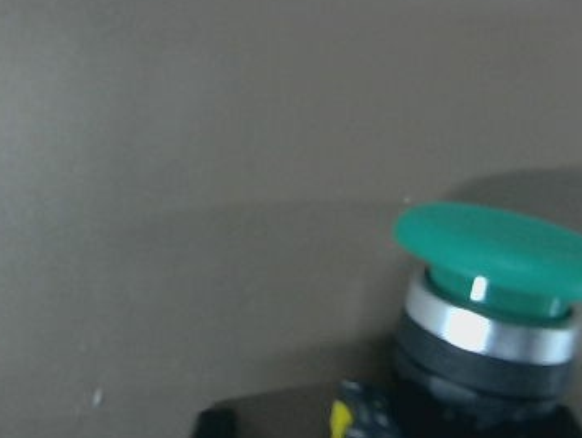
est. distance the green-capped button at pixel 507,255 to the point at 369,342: 4.0cm
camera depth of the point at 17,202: 14.6cm
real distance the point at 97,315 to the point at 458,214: 7.1cm
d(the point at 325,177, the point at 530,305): 4.5cm
